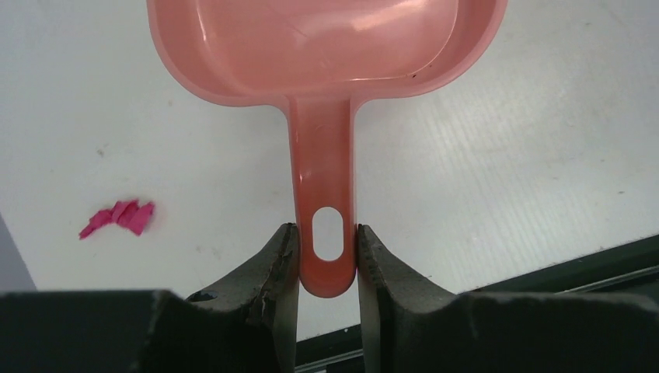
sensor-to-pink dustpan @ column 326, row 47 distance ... 14.9 centimetres
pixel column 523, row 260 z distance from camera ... 28.6 centimetres
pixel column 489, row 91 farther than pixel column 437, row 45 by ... 12.8 centimetres
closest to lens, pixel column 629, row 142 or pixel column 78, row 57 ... pixel column 629, row 142
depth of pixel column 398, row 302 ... 6.5 centimetres
